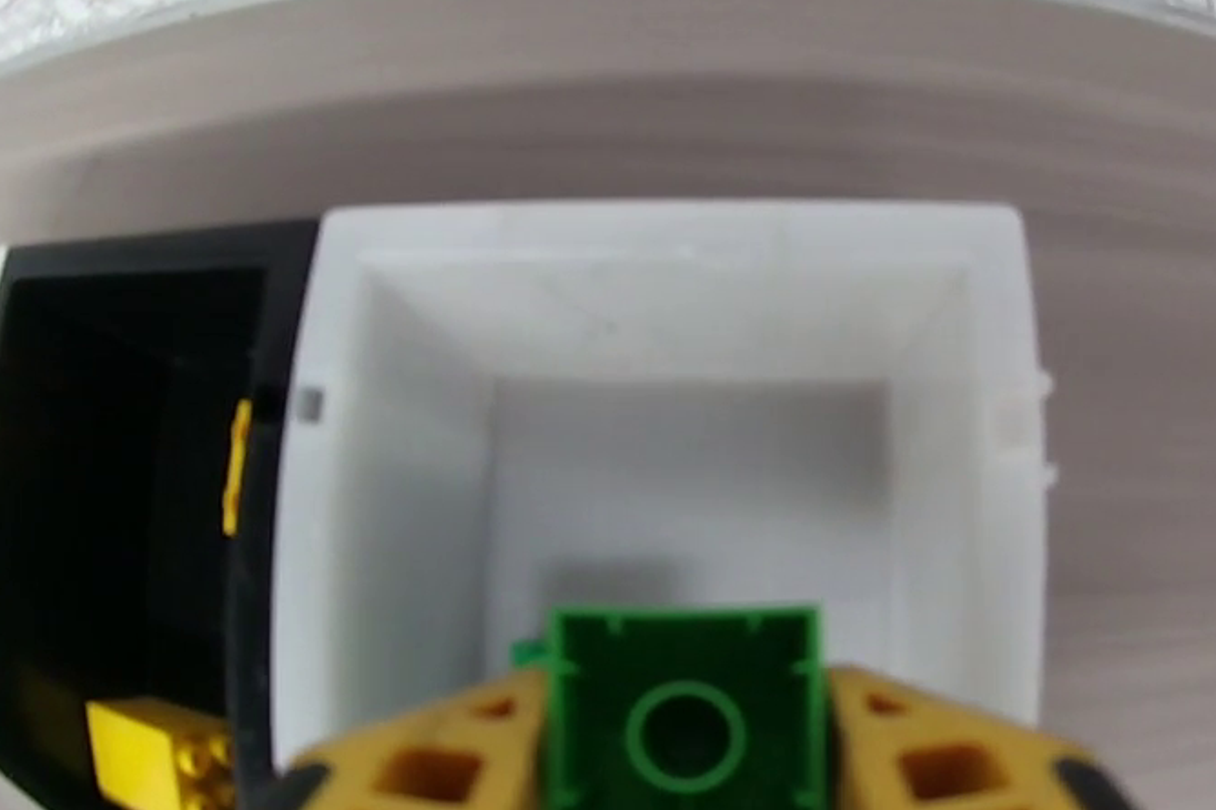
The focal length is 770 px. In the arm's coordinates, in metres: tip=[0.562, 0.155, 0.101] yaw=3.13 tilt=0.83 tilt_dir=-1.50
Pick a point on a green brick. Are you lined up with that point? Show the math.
Green brick: at (689, 749)
Going straight down, the gripper lands at: (715, 701)
Gap right in the image ≈ -0.003 m
Gap up in the image ≈ -0.007 m
Image right, in the arm's axes = (cos(yaw), sin(yaw)) = (cos(3.13), sin(3.13)) = (-1.000, 0.012)
Image up, in the arm's axes = (-sin(yaw), cos(yaw)) = (-0.012, -1.000)
Move = gap right * image right + gap up * image up = -0.003 * (-1.000, 0.012) + (-0.007) * (-0.012, -1.000) = (0.003, 0.007) m
Goal = tip + move = (0.562, 0.155) + (0.003, 0.007) = (0.565, 0.162) m
Length of the move = sqrt(0.003^2 + 0.007^2) = 0.008 m
Lined up (within 0.02 m)? 0.008 < 0.02, so yes
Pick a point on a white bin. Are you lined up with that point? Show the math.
White bin: at (668, 230)
Going straight down, the gripper lands at: (715, 701)
Gap right in the image ≈ -0.006 m
Gap up in the image ≈ 0.069 m
Image right, in the arm's axes = (cos(yaw), sin(yaw)) = (cos(3.13), sin(3.13)) = (-1.000, 0.012)
Image up, in the arm's axes = (-sin(yaw), cos(yaw)) = (-0.012, -1.000)
Move = gap right * image right + gap up * image up = -0.006 * (-1.000, 0.012) + 0.069 * (-0.012, -1.000) = (0.005, -0.069) m
Goal = tip + move = (0.562, 0.155) + (0.005, -0.069) = (0.567, 0.086) m
Length of the move = sqrt(0.005^2 + (-0.069)^2) = 0.069 m
Lined up (within 0.02 m)? 0.069 >= 0.02, so no
